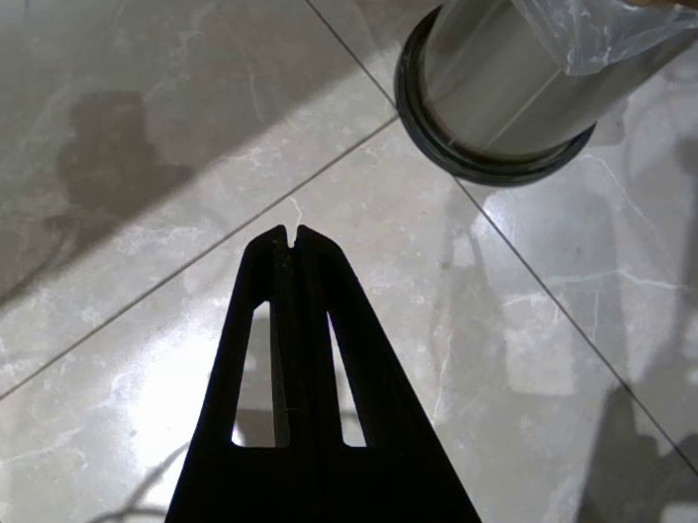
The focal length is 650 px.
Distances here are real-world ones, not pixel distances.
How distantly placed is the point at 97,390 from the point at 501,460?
1.367ft

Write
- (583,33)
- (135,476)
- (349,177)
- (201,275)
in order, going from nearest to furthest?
(583,33), (135,476), (201,275), (349,177)

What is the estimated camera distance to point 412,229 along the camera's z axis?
721mm

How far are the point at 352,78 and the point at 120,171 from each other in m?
0.283

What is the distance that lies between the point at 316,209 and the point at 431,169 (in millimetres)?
136

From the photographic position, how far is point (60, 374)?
0.620 meters

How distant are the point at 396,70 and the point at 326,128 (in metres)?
0.105

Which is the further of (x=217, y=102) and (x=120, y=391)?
(x=217, y=102)

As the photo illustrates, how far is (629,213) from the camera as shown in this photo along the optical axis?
2.517 ft

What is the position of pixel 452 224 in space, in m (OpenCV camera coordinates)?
(0.108, -0.039, 0.730)

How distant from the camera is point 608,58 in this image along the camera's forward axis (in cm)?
44.2

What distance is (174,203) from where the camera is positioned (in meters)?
0.682

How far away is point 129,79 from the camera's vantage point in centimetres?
70.5

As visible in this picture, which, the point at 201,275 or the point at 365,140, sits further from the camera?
the point at 365,140

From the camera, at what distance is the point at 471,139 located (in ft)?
2.309

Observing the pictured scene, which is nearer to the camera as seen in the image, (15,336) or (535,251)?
(15,336)

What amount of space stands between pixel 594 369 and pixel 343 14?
481 mm

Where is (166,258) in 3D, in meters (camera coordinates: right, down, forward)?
(-0.194, -0.003, 0.667)

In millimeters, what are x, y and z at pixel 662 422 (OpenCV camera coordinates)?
(317, 167, 719)

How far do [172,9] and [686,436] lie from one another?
722 mm

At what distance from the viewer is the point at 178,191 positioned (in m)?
0.686

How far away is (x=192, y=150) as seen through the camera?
0.699 meters

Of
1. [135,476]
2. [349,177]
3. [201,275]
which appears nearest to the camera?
[135,476]
